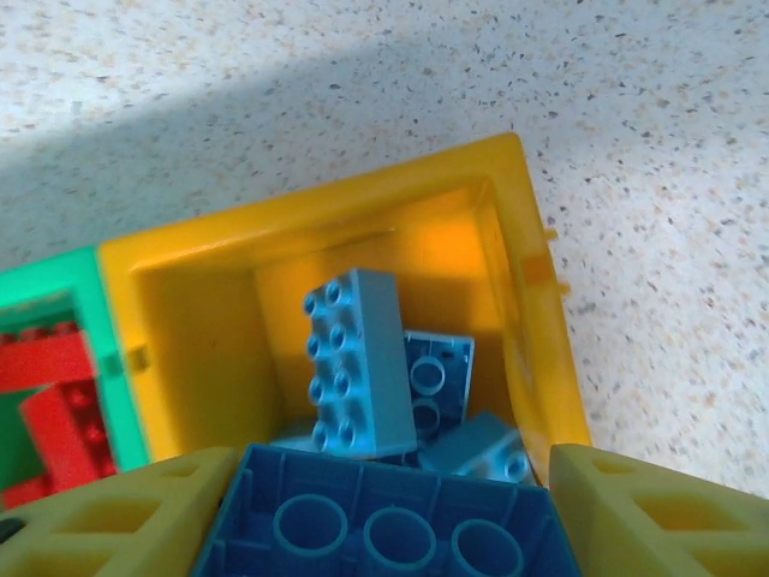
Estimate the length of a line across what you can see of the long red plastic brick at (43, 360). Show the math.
Actual size ≈ 2.1 cm
Edge pixels: (39, 333), (47, 383)
Size in pixels = sqrt((47 - 39)^2 + (383 - 333)^2) = 51 px
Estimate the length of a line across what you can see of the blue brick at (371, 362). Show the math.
Actual size ≈ 3.3 cm
Edge pixels: (316, 369), (405, 358)
Size in pixels = sqrt((405 - 316)^2 + (369 - 358)^2) = 90 px
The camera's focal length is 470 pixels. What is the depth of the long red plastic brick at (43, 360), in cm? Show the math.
Distance = focal length * actual size / size in pixels = 470 * 2.1 / 51 = 19.4 cm
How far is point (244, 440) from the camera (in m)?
0.17
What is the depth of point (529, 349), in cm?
12.2
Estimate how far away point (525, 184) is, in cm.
11.6
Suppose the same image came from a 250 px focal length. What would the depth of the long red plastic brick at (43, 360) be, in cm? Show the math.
Distance = focal length * actual size / size in pixels = 250 * 2.1 / 51 = 10.3 cm
